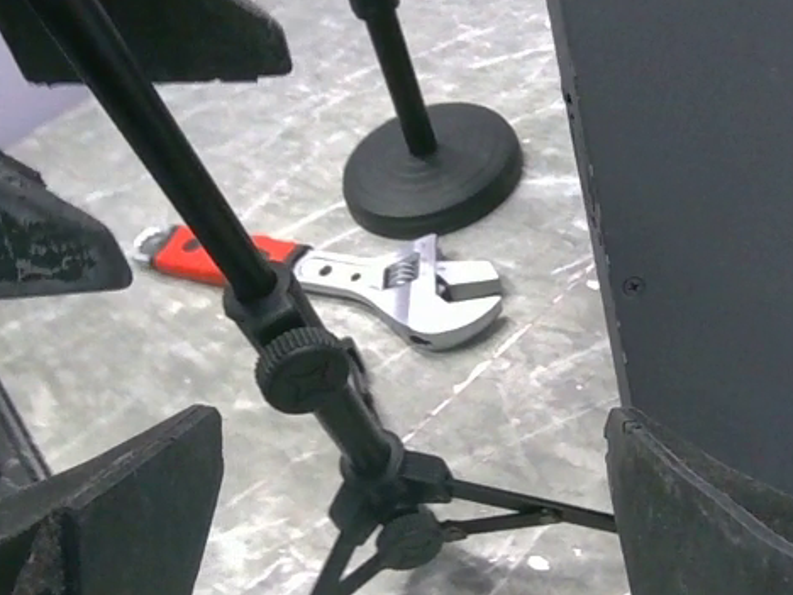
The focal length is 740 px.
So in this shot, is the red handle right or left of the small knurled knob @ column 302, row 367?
Left
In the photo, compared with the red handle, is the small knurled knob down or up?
Down
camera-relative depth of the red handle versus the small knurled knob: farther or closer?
Farther
